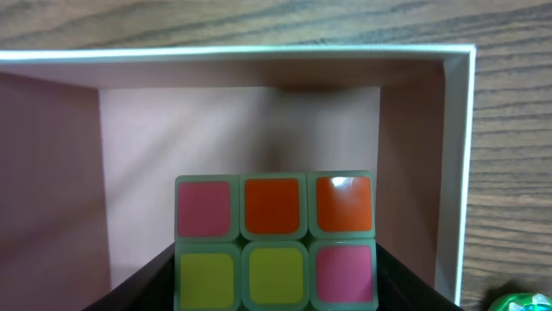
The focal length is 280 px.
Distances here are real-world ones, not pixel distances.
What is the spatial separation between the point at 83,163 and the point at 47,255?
0.05 m

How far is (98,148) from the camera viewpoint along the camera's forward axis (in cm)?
18.9

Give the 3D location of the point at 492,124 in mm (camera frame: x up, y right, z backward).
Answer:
(19, 138, -175)

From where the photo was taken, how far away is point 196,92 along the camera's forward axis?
18.4 centimetres

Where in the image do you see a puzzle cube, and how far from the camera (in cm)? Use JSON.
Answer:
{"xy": [274, 240], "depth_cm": 7.4}

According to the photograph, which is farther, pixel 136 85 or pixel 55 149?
pixel 136 85

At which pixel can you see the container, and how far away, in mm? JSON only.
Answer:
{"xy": [260, 57], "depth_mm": 96}

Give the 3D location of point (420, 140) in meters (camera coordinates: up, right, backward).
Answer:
(0.006, 0.066, -0.124)

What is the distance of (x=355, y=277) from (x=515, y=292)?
0.617 feet

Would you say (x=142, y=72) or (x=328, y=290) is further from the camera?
(x=142, y=72)

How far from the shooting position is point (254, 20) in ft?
0.58

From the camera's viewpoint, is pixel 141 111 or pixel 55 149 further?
pixel 141 111

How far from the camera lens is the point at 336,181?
0.247ft

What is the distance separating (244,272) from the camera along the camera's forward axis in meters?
0.07

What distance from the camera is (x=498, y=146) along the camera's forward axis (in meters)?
0.18

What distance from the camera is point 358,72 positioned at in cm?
12.2

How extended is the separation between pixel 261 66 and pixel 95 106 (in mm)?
135

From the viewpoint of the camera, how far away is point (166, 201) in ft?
0.63

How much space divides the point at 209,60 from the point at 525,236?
0.727 ft
